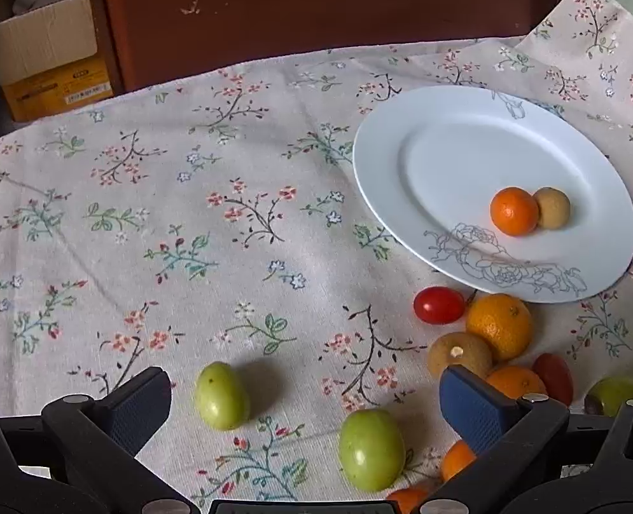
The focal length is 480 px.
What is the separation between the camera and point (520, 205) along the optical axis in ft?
0.850

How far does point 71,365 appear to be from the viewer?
8.47 inches

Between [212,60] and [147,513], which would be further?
[212,60]

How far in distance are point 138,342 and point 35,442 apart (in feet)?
0.491

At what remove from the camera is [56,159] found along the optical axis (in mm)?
309

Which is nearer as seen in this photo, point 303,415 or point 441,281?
point 303,415

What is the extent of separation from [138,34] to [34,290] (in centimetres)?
20.8

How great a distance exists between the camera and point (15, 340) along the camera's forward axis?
21.9 centimetres

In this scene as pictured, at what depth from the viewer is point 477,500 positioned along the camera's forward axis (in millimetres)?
63

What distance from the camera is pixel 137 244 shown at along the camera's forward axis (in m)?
0.266

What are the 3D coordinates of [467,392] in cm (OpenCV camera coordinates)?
(4.0, 3.6, 11.9)

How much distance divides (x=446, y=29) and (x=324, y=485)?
398 millimetres

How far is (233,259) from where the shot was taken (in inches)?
10.32

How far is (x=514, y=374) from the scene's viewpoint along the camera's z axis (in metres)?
0.197

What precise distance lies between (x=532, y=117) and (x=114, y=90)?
1.127 ft

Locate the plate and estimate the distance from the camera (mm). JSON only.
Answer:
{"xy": [389, 176], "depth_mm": 293}

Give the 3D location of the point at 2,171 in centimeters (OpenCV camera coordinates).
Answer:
(-23.4, -6.5, 29.6)
